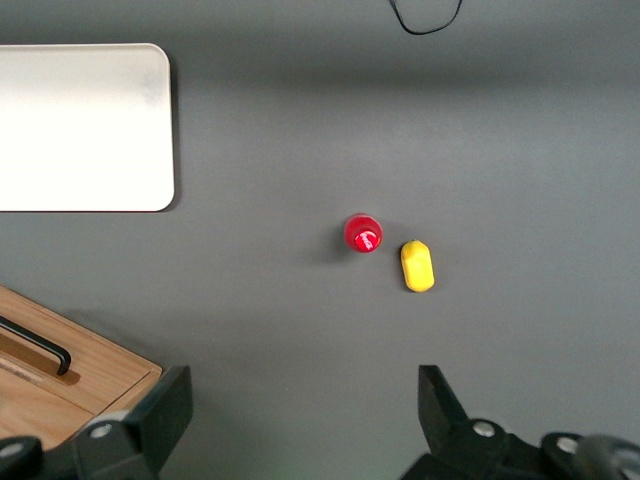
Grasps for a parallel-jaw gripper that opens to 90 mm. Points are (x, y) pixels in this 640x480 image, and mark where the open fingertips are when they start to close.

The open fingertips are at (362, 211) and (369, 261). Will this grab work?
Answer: Yes

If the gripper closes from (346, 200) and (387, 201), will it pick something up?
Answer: No

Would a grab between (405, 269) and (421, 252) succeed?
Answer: No

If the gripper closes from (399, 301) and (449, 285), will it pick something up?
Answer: No

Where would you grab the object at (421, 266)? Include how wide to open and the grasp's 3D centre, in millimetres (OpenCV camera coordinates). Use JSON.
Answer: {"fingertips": [[395, 268], [434, 261]], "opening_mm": 63, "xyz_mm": [145, 40, 618]}

